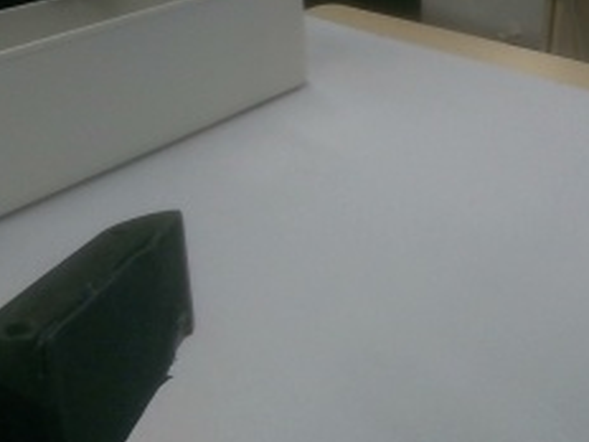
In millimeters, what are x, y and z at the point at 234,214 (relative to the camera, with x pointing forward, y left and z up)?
(332, 33, 4)

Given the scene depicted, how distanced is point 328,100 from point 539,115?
162mm

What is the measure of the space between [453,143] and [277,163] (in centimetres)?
11.7

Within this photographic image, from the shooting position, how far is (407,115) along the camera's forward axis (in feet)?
1.302

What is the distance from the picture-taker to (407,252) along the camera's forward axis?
280 millimetres

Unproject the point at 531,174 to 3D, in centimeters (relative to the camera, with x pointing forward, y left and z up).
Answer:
(31.6, -14.4, 2.8)

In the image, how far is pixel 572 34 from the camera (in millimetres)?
1706

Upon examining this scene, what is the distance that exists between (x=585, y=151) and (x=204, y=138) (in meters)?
0.263

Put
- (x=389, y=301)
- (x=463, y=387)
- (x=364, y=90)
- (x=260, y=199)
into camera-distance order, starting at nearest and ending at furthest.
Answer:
(x=463, y=387), (x=389, y=301), (x=260, y=199), (x=364, y=90)

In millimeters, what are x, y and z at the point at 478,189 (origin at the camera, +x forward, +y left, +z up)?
(313, -108, 19)

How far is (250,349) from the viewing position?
250mm

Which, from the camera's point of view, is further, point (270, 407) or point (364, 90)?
point (364, 90)

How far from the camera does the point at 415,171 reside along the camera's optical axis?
337 mm

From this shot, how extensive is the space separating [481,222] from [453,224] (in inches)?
0.61

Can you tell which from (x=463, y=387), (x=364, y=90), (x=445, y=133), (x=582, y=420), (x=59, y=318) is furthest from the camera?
(x=364, y=90)

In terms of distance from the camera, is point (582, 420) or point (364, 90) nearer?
point (582, 420)

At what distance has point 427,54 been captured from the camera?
47.9cm

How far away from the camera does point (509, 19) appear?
6.124 ft

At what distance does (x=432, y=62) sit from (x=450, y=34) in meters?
0.118

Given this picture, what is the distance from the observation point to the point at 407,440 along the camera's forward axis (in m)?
0.201

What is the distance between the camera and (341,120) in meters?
0.404

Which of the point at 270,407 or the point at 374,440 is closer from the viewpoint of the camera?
the point at 374,440

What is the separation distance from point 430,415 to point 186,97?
27.9 cm
